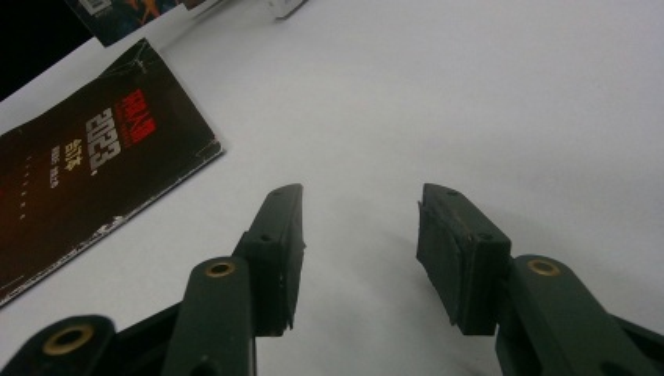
Can you estimate how far the spot at column 390, row 326 is from the spot at column 407, row 235, in centimetres? Format: JSON
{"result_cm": 3.4}

is the spot at column 656, row 121 more distant from the lens than the spot at column 620, row 290
Format: JSON
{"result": true}

How far away from the viewer does the spot at column 481, row 204 sit, in centimetres? Format: JSON
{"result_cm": 12.7}

What's the camera depth reading for the spot at column 107, row 140, in centimetres? Format: JSON
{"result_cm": 24.4}

The spot at column 130, row 190 is less than 10 cm from camera, true? Format: JSON
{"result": false}

Depth to the spot at column 390, row 326, please. (in centimetres) Format: JSON
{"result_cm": 11.1}

In the actual world, the spot at column 130, row 190 is how far from the spot at column 620, row 290, in centimetres? Format: JSON
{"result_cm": 22.7}

